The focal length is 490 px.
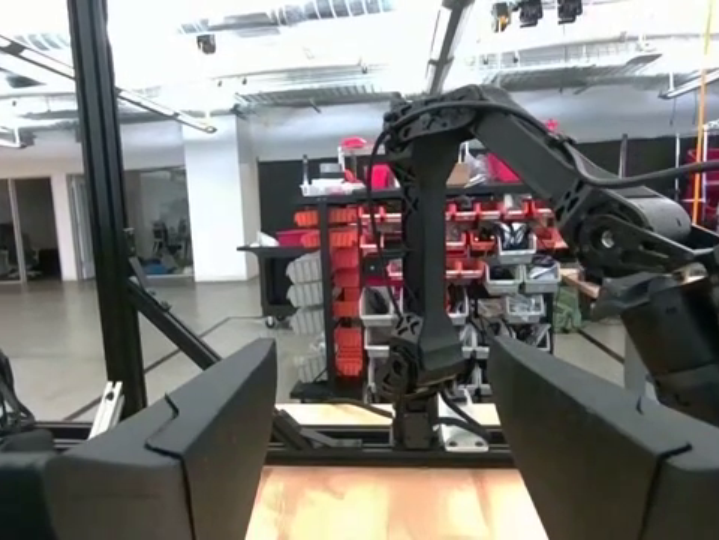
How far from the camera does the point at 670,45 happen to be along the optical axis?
417.6 cm

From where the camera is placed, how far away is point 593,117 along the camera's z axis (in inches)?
183.05

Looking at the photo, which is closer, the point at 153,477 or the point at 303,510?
the point at 153,477

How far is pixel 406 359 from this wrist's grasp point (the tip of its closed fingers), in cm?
45.1

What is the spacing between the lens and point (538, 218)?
2.12m

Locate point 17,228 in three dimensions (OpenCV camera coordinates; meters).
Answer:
(-3.515, -0.423, 4.739)

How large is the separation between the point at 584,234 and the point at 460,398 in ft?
1.32

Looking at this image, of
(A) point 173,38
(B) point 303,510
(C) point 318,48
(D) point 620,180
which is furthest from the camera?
(C) point 318,48

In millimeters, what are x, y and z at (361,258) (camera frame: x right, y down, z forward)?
(8, -56, 2441)

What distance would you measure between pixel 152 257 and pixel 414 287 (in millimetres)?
5254

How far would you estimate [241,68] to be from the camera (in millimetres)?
4559

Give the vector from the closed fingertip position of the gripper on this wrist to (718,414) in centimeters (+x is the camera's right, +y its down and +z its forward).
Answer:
(22.1, 7.2, 20.3)

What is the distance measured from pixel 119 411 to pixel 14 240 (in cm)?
544.6

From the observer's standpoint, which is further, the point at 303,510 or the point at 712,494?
the point at 303,510

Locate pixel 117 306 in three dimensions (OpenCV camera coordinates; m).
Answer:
(-0.295, 0.045, 0.571)

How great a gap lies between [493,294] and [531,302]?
0.516ft

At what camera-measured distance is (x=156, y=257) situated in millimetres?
5238

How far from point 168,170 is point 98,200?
5.05m

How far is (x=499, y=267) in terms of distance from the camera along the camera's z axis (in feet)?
7.06

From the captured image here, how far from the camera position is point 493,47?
4.07m

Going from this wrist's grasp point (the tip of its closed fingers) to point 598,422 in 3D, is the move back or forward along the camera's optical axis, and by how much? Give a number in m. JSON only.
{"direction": "back", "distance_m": 0.040}

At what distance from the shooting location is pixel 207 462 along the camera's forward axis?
6.4cm

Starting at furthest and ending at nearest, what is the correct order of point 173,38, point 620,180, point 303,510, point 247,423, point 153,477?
point 173,38, point 303,510, point 620,180, point 247,423, point 153,477

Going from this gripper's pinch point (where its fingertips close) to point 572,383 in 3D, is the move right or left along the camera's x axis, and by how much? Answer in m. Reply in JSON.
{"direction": "right", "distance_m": 0.030}

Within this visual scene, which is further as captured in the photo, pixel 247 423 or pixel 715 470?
pixel 247 423

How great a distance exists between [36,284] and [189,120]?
2.50 meters

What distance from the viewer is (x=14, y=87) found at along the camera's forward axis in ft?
14.02
